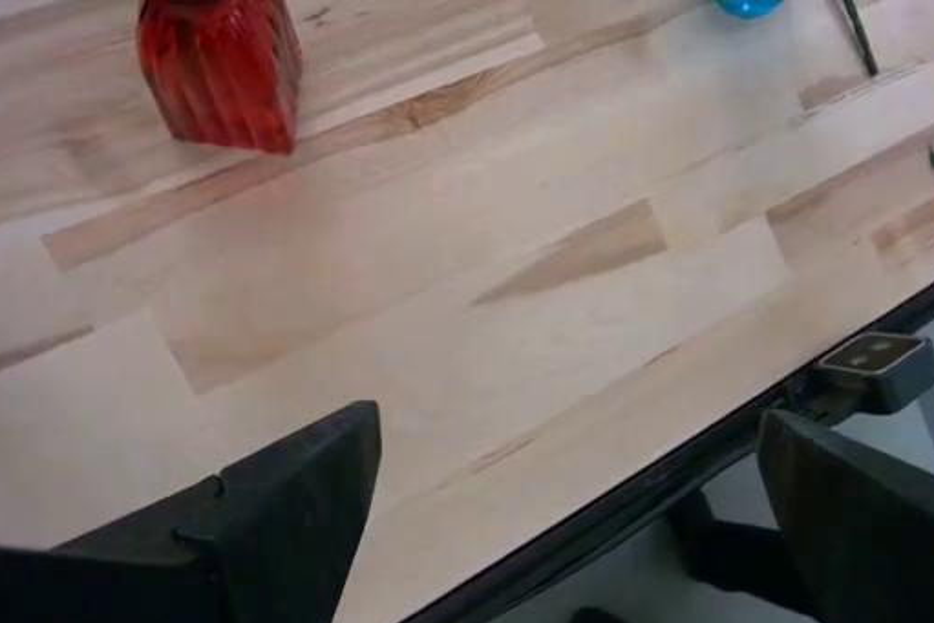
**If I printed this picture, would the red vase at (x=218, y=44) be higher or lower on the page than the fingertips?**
higher

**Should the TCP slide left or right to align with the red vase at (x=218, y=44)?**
left

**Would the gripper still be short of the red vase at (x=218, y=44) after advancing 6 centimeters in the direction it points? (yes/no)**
yes

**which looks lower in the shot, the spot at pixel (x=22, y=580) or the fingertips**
the spot at pixel (x=22, y=580)

